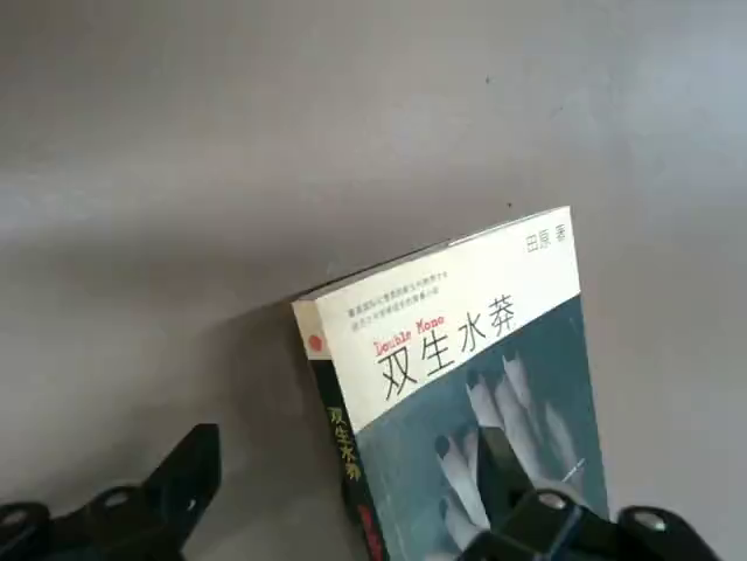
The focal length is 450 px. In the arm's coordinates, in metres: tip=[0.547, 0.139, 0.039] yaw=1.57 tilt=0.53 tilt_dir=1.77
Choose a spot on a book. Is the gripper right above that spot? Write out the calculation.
Book: at (455, 339)
Where the gripper would land: (348, 431)
Offset right in the image ≈ 0.056 m
Offset up in the image ≈ 0.027 m
Image right, in the arm's axes = (cos(yaw), sin(yaw)) = (cos(1.57), sin(1.57)) = (0.001, 1.000)
Image up, in the arm's axes = (-sin(yaw), cos(yaw)) = (-1.000, 0.001)
Move = offset right · image right + offset up · image up = 0.056 · (0.001, 1.000) + 0.027 · (-1.000, 0.001) = (-0.027, 0.056) m
Goal = tip + move = (0.547, 0.139) + (-0.027, 0.056) = (0.520, 0.195) m
Length of the move = √((-0.027)² + 0.056²) = 0.062 m
Lined up (within 0.02 m)? 0.062 ≥ 0.02, so no
